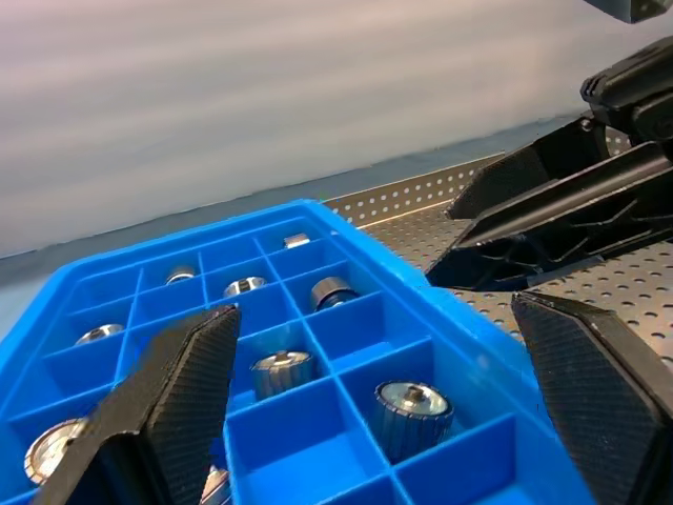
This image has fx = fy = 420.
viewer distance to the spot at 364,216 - 522 mm
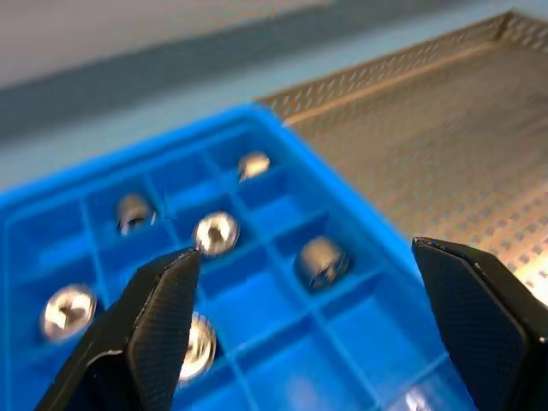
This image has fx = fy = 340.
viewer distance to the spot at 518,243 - 270 mm
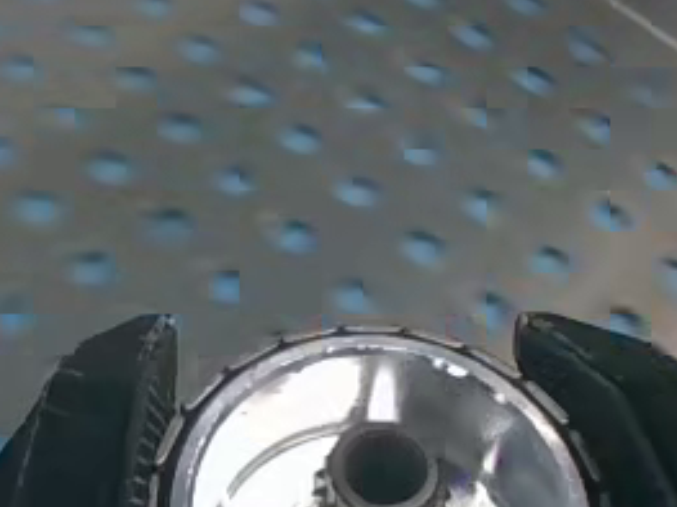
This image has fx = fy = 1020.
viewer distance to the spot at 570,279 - 184 mm
